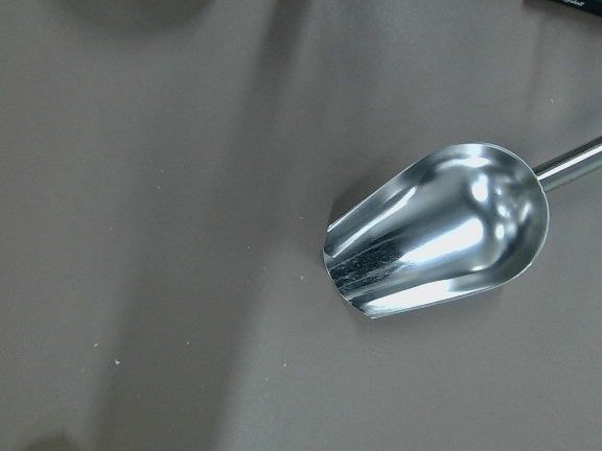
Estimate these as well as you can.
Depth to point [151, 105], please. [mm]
The camera is 352 millimetres from point [151, 105].
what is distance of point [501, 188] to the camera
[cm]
The camera is 31.6 centimetres from point [501, 188].
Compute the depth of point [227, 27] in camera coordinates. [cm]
About 35.3 centimetres from the camera.
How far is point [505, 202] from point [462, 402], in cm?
Roughly 14.8 centimetres.
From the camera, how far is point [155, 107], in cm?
It's roughly 35.2 centimetres from the lens.
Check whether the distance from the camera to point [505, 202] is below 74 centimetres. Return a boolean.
true
